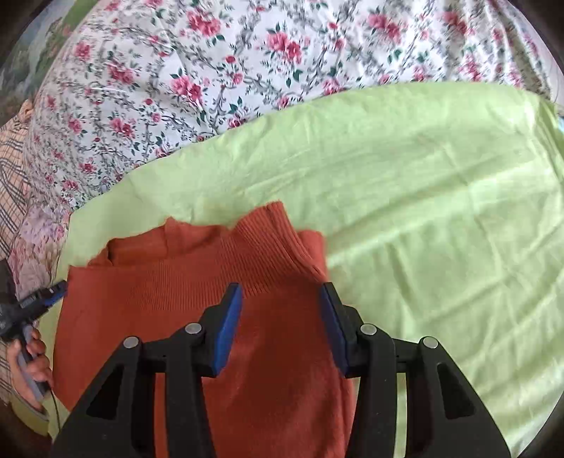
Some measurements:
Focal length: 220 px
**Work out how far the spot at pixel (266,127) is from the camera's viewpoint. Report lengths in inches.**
about 10 inches

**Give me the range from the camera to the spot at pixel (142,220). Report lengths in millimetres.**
about 267 millimetres

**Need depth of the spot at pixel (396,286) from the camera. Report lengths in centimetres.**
about 13 centimetres

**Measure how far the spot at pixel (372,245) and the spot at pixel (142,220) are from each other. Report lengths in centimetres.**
about 29 centimetres

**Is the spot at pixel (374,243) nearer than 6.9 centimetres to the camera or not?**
no

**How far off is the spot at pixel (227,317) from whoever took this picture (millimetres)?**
about 86 millimetres

